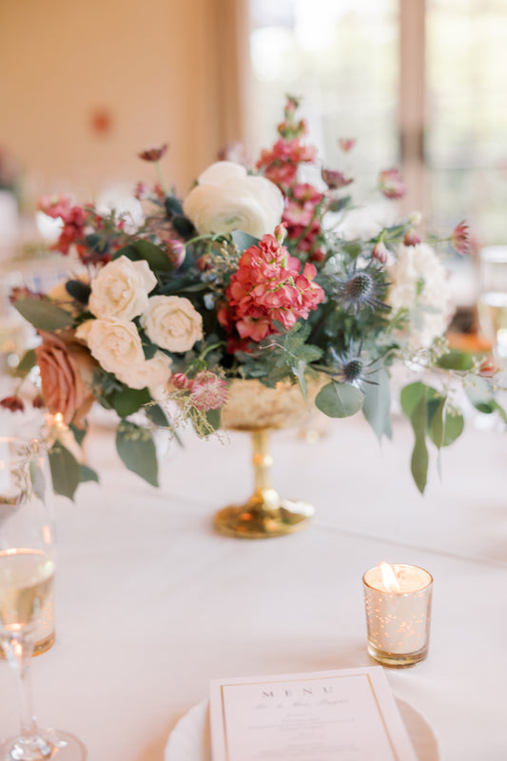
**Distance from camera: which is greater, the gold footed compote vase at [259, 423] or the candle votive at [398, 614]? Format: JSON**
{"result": "gold footed compote vase"}

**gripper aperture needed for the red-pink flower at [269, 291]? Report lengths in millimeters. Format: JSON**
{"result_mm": 75}

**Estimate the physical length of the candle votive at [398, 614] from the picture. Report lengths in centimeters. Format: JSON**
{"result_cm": 8}

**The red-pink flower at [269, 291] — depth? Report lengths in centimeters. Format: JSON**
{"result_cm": 88}

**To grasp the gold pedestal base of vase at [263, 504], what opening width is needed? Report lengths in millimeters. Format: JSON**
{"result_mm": 91}

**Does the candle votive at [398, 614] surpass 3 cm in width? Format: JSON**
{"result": true}

